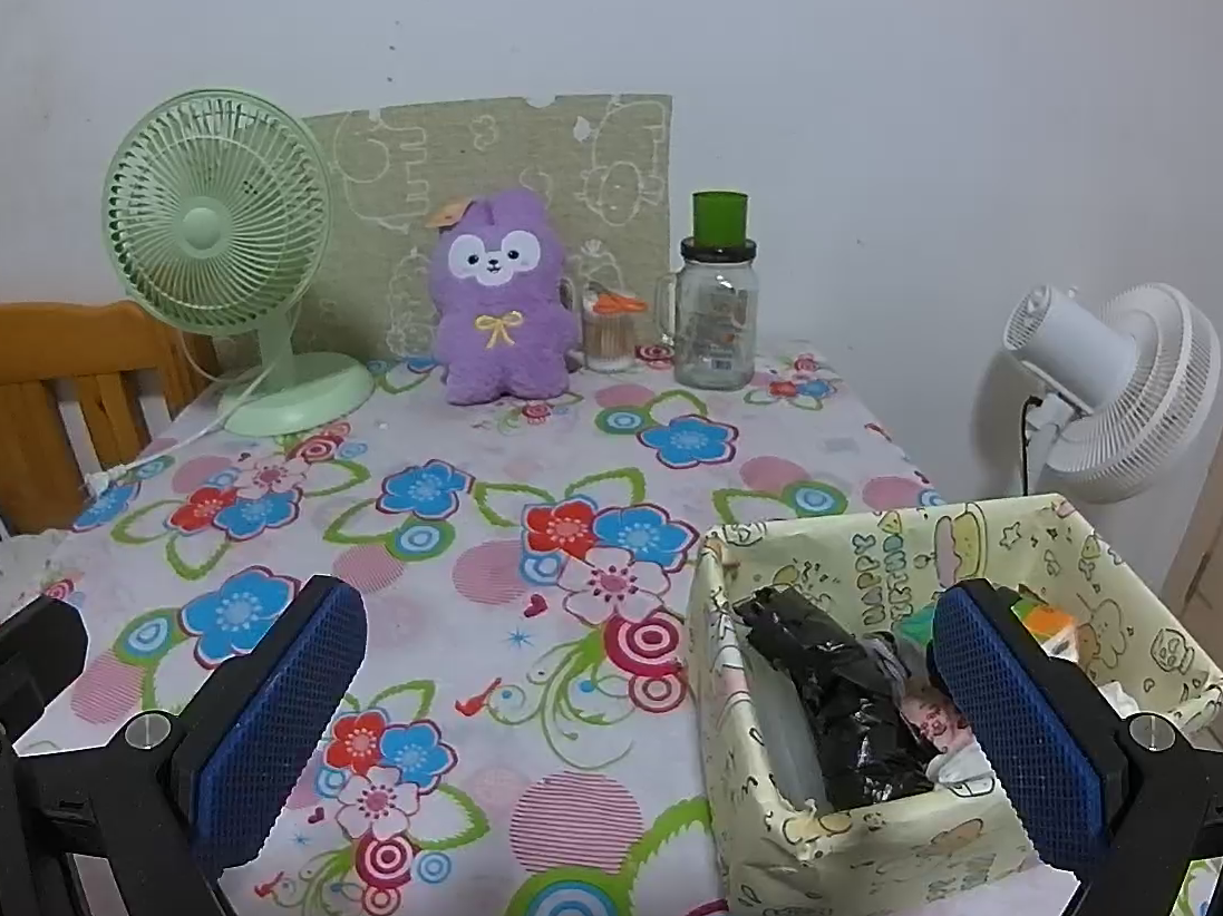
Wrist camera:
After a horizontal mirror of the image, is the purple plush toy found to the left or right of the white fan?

right

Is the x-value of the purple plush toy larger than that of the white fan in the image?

no

